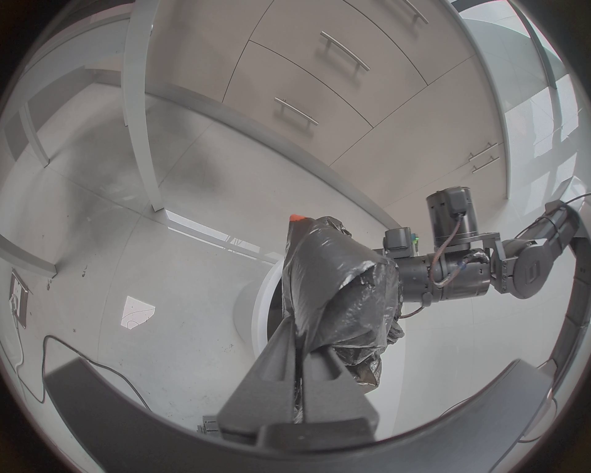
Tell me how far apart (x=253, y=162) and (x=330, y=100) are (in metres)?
0.332

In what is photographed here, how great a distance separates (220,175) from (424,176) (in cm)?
78.9

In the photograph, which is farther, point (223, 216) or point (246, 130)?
point (246, 130)

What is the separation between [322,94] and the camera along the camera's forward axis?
36.2 centimetres

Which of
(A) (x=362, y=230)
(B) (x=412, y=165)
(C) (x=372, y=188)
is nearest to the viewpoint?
(B) (x=412, y=165)

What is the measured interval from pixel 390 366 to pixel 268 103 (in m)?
1.165

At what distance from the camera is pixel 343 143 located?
0.506 meters

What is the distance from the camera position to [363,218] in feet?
2.787

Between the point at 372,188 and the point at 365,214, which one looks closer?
the point at 372,188

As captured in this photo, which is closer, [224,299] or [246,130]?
[224,299]

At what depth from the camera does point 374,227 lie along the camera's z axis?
0.901 metres

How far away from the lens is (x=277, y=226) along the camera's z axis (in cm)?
51.2

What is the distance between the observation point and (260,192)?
0.513 metres

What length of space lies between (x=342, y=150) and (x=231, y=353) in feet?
2.374

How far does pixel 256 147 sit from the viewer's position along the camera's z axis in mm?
567

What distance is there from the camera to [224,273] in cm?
37.2

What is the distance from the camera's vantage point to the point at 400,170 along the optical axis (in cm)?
54.5

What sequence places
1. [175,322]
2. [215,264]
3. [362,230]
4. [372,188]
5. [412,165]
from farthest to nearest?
1. [362,230]
2. [372,188]
3. [412,165]
4. [215,264]
5. [175,322]

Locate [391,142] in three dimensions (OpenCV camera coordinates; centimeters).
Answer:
(33.7, -33.1, 45.3)

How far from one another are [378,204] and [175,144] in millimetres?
906

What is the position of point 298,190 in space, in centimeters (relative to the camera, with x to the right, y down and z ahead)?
(1.0, -18.4, 61.6)

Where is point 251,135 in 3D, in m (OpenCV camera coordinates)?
(-0.182, -0.416, 0.569)

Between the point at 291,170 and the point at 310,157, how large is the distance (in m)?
0.095
